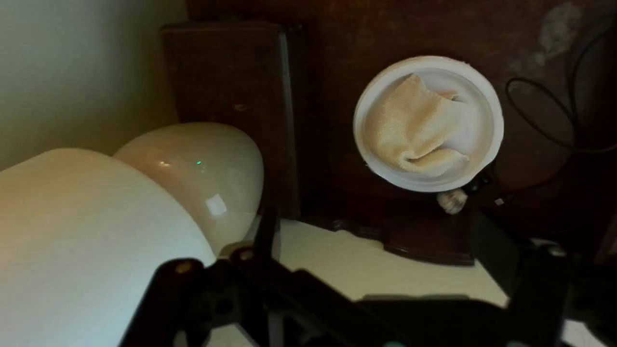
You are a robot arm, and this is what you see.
Which way, right or left in the camera view, would the lampshade at (87, 250) need to slide to close the horizontal gap with the apparent shaving brush at (452, 200)?
right

Moving rightward in the image from the apparent shaving brush at (452, 200), is the gripper heading toward or away from the lampshade at (87, 250)?
away from

Assuming they are the same real size, which would fill more of this camera's frame, the lampshade at (87, 250) or the tan washcloth at (419, 127)?
the lampshade

